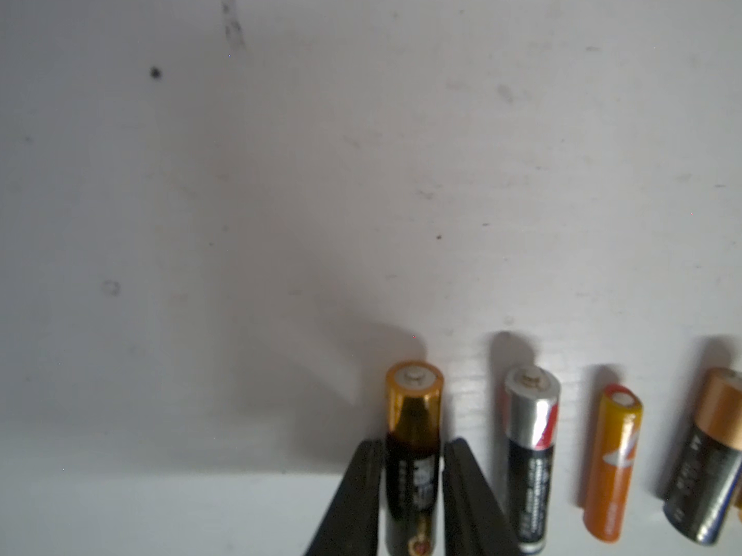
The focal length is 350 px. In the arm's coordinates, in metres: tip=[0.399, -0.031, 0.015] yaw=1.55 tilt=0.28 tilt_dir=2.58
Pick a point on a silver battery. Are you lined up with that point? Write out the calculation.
Silver battery: at (531, 388)
Where the gripper would land: (415, 453)
Gap right in the image ~ 0.028 m
Gap up in the image ~ 0.022 m
Image right, in the arm's axes = (cos(yaw), sin(yaw)) = (cos(1.55), sin(1.55)) = (0.021, 1.000)
Image up, in the arm's axes = (-sin(yaw), cos(yaw)) = (-1.000, 0.021)
Move = gap right * image right + gap up * image up = 0.028 * (0.021, 1.000) + 0.022 * (-1.000, 0.021) = (-0.021, 0.028) m
Target = tip + move = (0.399, -0.031) + (-0.021, 0.028) = (0.378, -0.003) m
Distance to move = sqrt((-0.021)**2 + 0.028**2) = 0.035 m
Lined up (within 0.02 m)? 0.035 >= 0.02, so no
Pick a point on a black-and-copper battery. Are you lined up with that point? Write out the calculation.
Black-and-copper battery: at (414, 381)
Where the gripper would land: (415, 453)
Gap right in the image ~ -0.002 m
Gap up in the image ~ 0.025 m
Image right, in the arm's axes = (cos(yaw), sin(yaw)) = (cos(1.55), sin(1.55)) = (0.021, 1.000)
Image up, in the arm's axes = (-sin(yaw), cos(yaw)) = (-1.000, 0.021)
Move = gap right * image right + gap up * image up = -0.002 * (0.021, 1.000) + 0.025 * (-1.000, 0.021) = (-0.025, -0.001) m
Target = tip + move = (0.399, -0.031) + (-0.025, -0.001) = (0.374, -0.032) m
Distance to move = sqrt((-0.025)**2 + (-0.001)**2) = 0.025 m
Lined up (within 0.02 m)? 0.025 >= 0.02, so no
